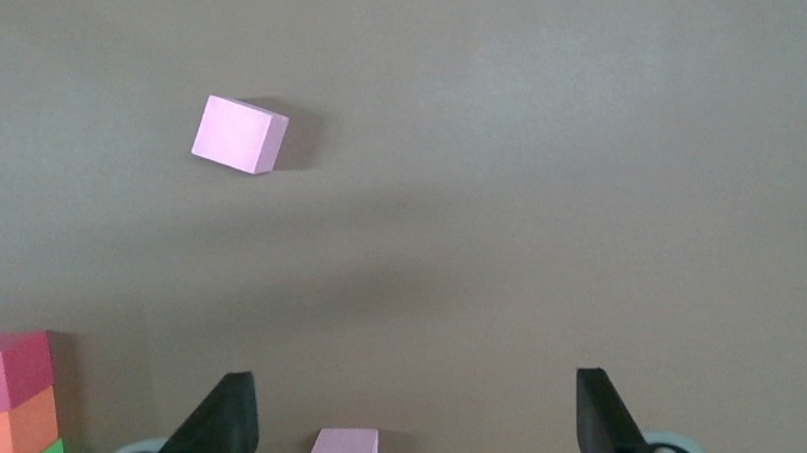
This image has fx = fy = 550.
> camera to the pink cube at (240, 134) distance pls
51.4cm.
> To center the pink cube at (240, 134) on the gripper's axis, what sideways and vertical motion is required?
Left by 18.8cm; up by 6.1cm.
